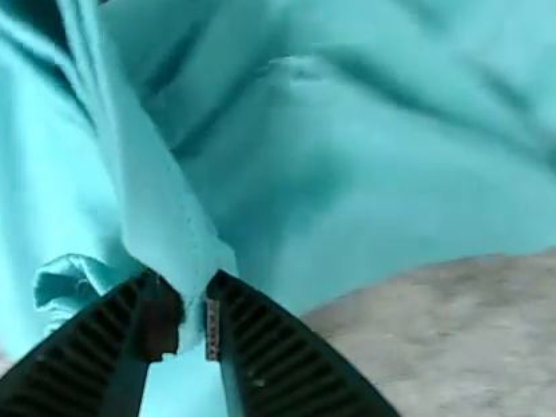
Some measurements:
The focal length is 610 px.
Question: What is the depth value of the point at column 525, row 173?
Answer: Seen from the camera, the point at column 525, row 173 lies at a depth of 18.5 cm.

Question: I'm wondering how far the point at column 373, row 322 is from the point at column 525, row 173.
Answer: A string stretched from the point at column 525, row 173 to the point at column 373, row 322 would measure 7.0 cm.

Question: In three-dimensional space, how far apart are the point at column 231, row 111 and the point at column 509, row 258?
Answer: The distance from the point at column 231, row 111 to the point at column 509, row 258 is 10.3 cm.

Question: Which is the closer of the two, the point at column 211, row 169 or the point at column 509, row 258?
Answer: In this photo, of the point at column 211, row 169 and the point at column 509, row 258, the one closer to the camera is the point at column 211, row 169.

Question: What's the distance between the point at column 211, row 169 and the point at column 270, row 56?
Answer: The point at column 270, row 56 lies at a distance from the point at column 211, row 169 of about 3.7 cm.

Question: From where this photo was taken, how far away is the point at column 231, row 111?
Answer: Measured from the camera, the point at column 231, row 111 is 17.4 cm away.

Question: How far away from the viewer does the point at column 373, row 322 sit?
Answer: The picture puts the point at column 373, row 322 at a depth of 21.6 cm.

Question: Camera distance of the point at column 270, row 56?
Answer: From where the picture was taken, the point at column 270, row 56 is about 16.8 cm away.

